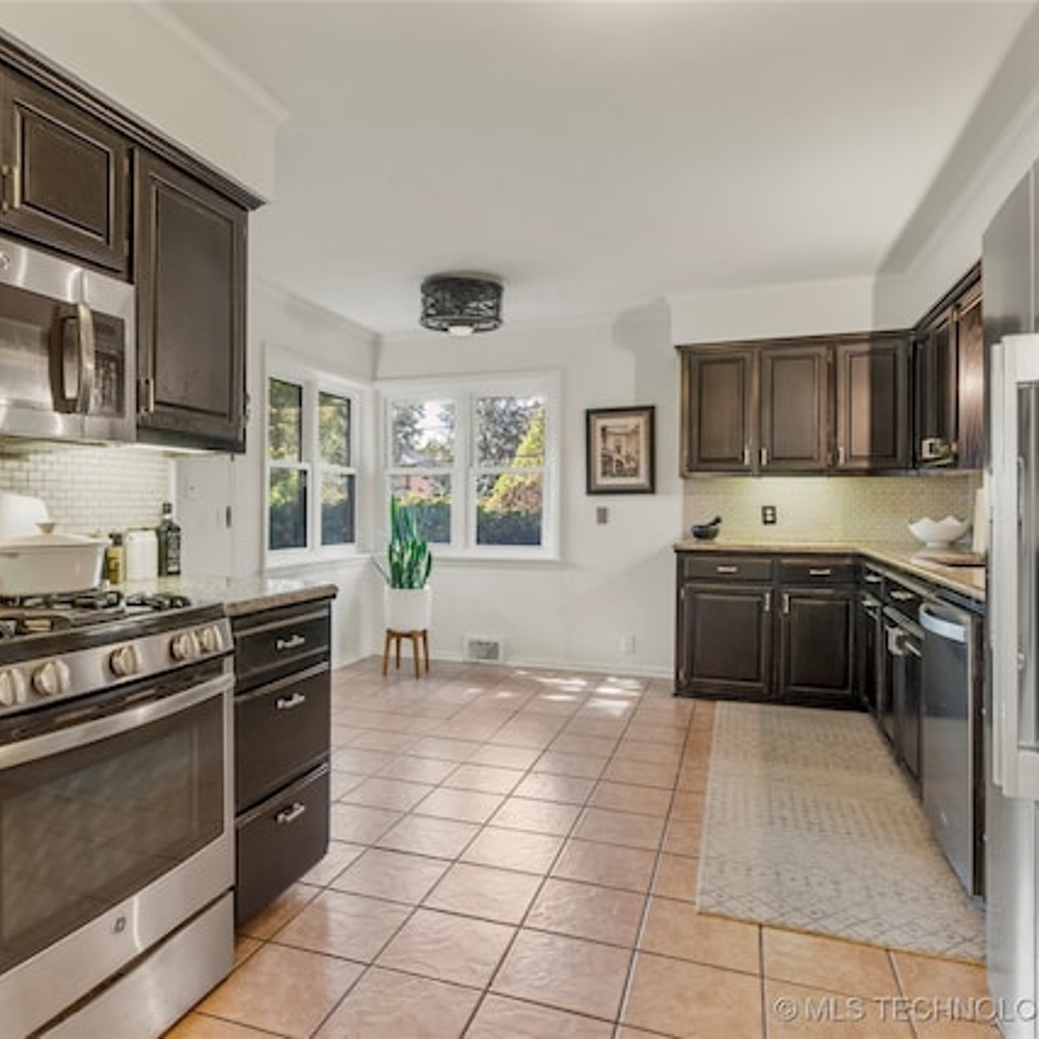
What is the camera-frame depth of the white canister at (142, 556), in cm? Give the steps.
Opposite edges: (140, 528), (140, 583)
Real size across the view ≈ 18.7 cm
Apparent size = 583 − 528 = 55 px
Focal length ≈ 800 px
Distance from the camera = focal length × real size / apparent size = 800 × 18.7 / 55 = 272.0 cm
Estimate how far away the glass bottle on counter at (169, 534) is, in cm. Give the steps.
Opposite edges: (166, 501), (171, 576)
Real size across the view ≈ 27.4 cm
Apparent size = √((171 − 166)² + (576 − 501)²) = 75 px
Distance from the camera = focal length × real size / apparent size = 800 × 27.4 / 75 = 292.3 cm
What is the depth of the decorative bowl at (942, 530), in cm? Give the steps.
Opposite edges: (908, 529), (969, 527)
Real size across the view ≈ 32.9 cm
Apparent size = √((969 − 908)² + (529 − 527)²) = 61 px
Distance from the camera = focal length × real size / apparent size = 800 × 32.9 / 61 = 431.5 cm
